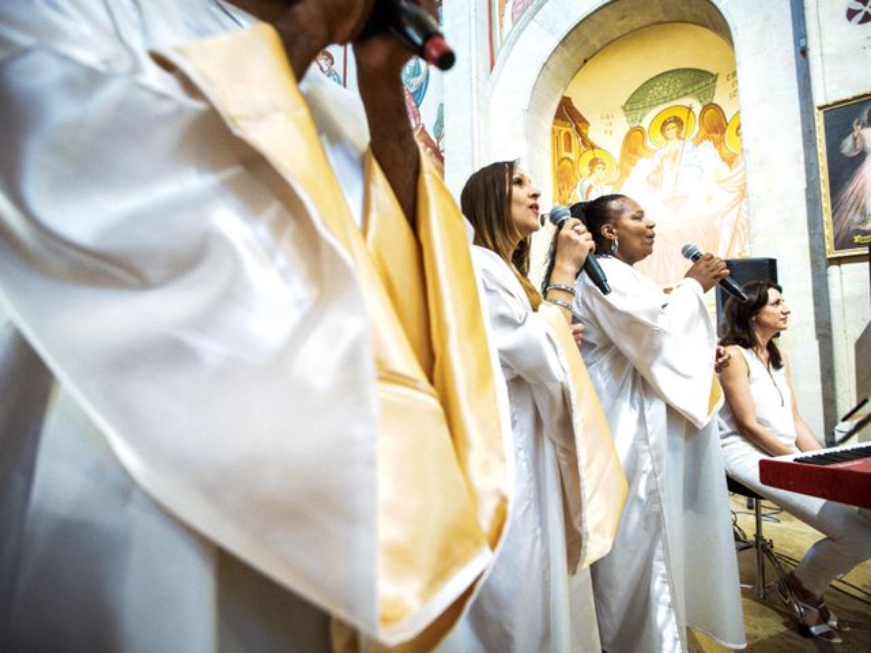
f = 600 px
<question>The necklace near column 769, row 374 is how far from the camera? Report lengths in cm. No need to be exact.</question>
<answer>240</answer>
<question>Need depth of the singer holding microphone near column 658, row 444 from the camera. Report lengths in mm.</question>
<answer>1702</answer>
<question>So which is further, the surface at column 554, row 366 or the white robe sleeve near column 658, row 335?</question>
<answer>white robe sleeve near column 658, row 335</answer>
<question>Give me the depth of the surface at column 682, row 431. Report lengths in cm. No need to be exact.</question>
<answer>183</answer>
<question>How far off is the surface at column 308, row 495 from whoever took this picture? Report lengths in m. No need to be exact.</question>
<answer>0.59</answer>
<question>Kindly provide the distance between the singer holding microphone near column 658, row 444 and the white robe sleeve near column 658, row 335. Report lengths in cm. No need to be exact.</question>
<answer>31</answer>
